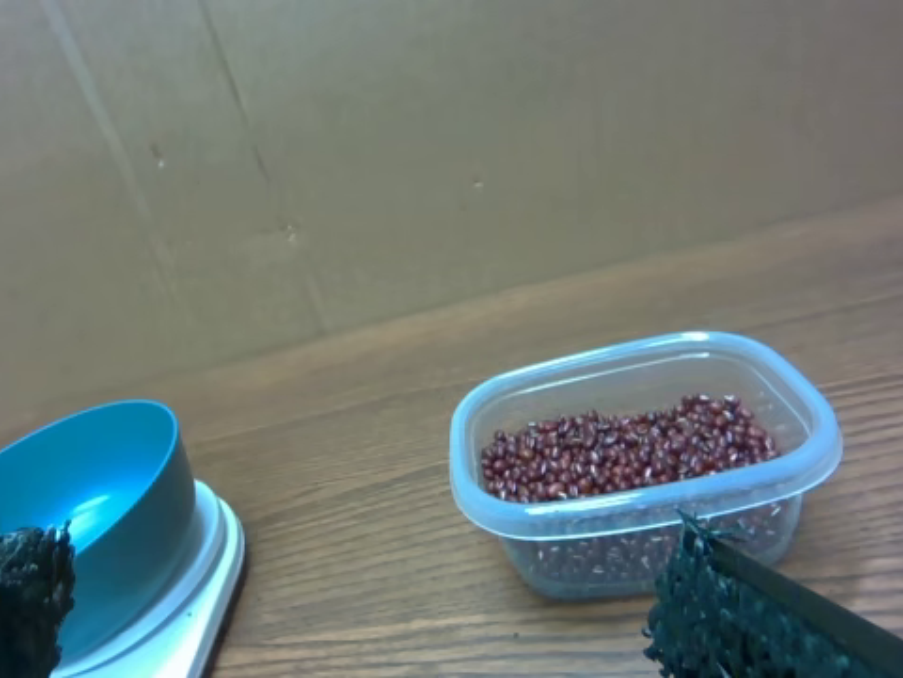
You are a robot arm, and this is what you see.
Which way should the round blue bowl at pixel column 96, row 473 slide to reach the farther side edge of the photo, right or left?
right

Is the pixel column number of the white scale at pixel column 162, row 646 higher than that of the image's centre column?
no

